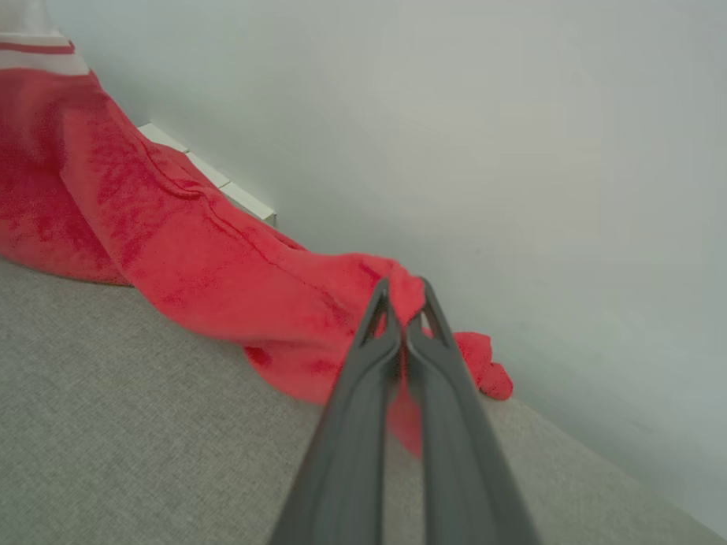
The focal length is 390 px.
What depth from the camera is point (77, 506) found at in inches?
7.07

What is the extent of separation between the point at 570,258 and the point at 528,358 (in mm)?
144

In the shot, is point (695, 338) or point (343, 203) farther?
point (343, 203)

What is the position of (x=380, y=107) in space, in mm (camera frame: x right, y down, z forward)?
(16, -152, 348)

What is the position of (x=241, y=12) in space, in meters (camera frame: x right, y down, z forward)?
(-0.120, -0.256, 0.379)

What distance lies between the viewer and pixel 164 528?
0.182 m

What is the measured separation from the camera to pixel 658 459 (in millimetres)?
392

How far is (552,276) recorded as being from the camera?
0.343 metres

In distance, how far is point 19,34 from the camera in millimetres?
200

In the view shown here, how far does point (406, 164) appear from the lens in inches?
14.47

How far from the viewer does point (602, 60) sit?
9.25 inches

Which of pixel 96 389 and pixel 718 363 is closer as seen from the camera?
pixel 96 389

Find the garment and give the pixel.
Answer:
[131,206]

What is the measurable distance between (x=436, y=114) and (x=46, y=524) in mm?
350

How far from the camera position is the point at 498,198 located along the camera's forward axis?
1.086 ft

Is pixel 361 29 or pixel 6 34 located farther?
pixel 361 29

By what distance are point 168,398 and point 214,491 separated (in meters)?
0.056

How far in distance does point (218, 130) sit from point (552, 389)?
514 mm
